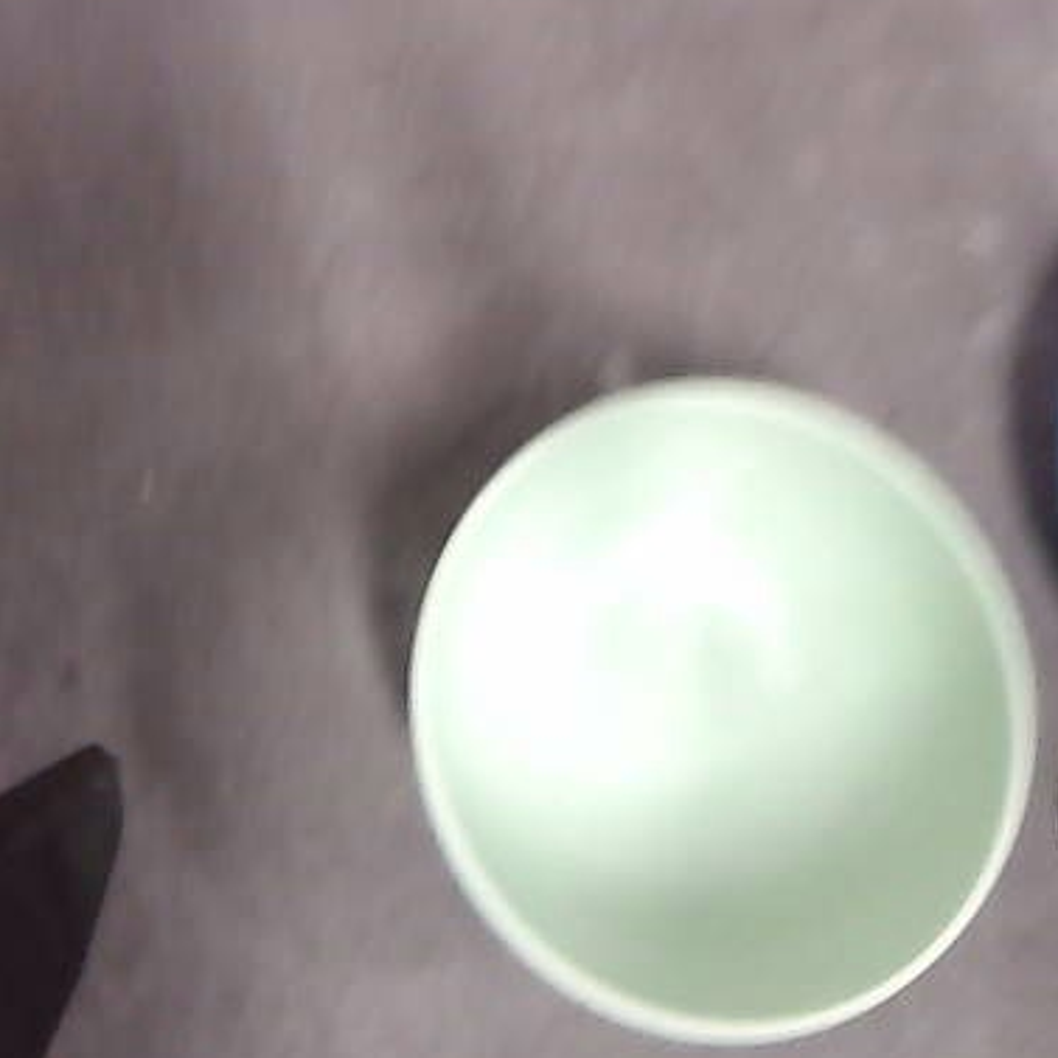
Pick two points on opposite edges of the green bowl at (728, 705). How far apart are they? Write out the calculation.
Real size ≈ 13.6 cm
Opposite edges: (491, 479), (949, 938)
Apparent size = √((949 - 491)² + (938 - 479)²) = 648 px
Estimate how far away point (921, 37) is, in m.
0.389
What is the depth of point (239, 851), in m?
0.289
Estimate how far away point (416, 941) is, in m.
0.295
